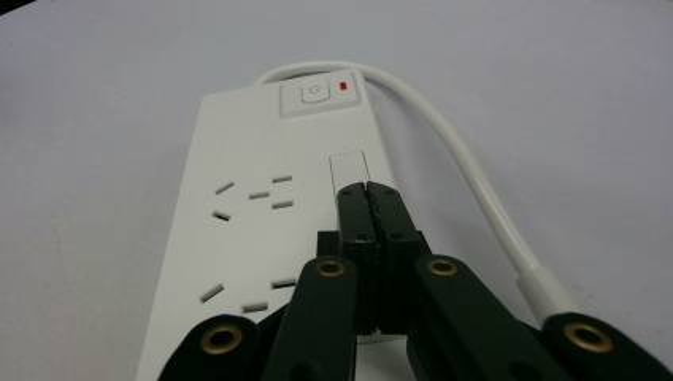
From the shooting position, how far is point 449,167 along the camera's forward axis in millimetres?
159

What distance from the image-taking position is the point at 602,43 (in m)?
0.21

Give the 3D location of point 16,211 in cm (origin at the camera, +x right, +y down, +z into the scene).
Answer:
(-16.6, 1.1, 17.8)

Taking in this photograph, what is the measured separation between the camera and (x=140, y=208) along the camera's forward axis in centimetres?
16.8

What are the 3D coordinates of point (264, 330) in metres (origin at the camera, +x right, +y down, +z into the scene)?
(-0.013, 0.026, 0.063)

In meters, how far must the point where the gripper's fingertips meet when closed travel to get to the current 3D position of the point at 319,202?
0.02

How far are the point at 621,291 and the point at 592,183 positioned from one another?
0.159ft

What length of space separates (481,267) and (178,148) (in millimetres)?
166

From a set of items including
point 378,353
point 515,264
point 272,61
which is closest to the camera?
point 378,353

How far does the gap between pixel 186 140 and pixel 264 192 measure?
94 millimetres

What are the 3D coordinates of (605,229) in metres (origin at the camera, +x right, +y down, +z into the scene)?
(0.103, 0.015, 0.130)

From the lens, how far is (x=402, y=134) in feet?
0.58

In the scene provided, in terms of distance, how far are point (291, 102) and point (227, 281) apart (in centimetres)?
9.0

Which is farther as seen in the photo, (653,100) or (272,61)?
(272,61)

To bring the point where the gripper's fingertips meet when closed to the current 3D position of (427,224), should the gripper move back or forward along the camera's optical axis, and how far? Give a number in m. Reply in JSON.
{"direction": "forward", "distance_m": 0.029}

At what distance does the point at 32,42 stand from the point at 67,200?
25.4 centimetres

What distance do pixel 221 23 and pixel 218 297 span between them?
268 mm

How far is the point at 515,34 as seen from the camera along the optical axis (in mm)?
226

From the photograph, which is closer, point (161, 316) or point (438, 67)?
point (161, 316)

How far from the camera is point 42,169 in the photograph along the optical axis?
19.9 cm

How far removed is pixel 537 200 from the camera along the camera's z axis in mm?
143

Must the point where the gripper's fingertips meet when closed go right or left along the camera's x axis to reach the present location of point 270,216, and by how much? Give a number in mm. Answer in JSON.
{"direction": "left", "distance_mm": 32}

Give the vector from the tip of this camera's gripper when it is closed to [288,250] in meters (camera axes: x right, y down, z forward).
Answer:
(-0.025, 0.013, 0.001)

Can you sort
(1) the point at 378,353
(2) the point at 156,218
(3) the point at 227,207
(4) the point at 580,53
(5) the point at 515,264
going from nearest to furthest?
(1) the point at 378,353
(5) the point at 515,264
(3) the point at 227,207
(2) the point at 156,218
(4) the point at 580,53

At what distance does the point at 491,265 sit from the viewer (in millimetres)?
127

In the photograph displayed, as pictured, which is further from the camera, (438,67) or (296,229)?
(438,67)

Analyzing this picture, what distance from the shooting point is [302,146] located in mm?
144
